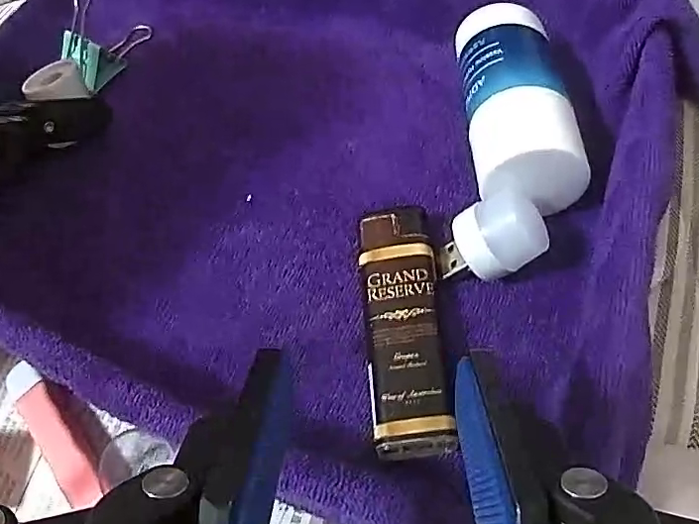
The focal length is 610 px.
how wide would u say the bottle at (528, 153) is
Answer in millimetres. Leave out the unit.
=> 33
width of the dark brown lighter (millimetres)? Leave out the unit.
=> 20
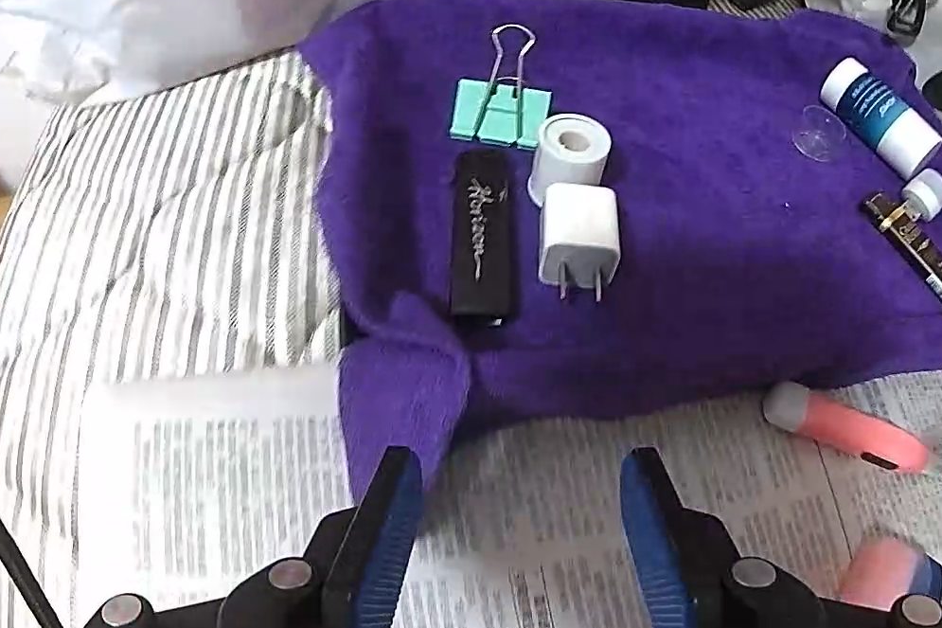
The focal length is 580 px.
how wide would u say the white charger is
Answer in millimetres. Leave out the unit.
=> 27
